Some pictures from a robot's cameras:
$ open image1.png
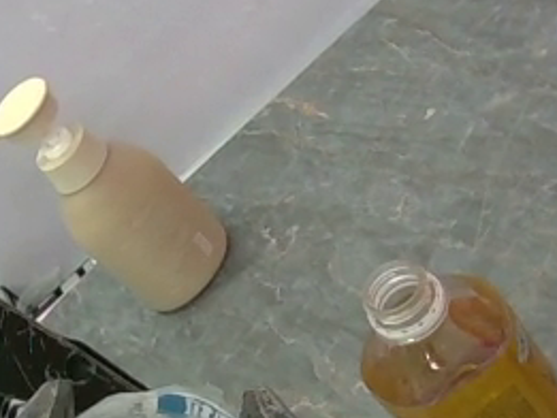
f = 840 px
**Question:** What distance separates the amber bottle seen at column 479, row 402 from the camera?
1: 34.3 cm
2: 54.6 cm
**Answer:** 1

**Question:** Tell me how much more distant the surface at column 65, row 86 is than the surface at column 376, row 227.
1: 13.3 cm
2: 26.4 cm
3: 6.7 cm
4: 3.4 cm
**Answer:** 1

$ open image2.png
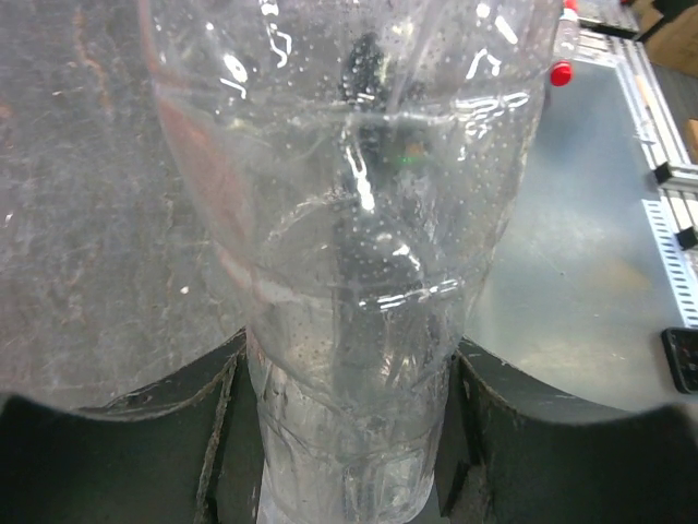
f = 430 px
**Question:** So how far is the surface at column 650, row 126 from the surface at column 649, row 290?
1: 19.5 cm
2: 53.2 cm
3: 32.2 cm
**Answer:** 3

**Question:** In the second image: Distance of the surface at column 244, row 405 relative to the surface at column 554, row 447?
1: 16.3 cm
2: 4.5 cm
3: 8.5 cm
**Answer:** 3

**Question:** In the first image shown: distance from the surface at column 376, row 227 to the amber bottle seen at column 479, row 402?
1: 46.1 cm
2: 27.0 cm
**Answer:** 2

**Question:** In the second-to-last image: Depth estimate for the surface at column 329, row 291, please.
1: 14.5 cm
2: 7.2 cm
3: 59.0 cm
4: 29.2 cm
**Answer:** 3

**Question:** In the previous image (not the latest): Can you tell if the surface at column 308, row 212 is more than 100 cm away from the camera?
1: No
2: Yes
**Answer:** 1

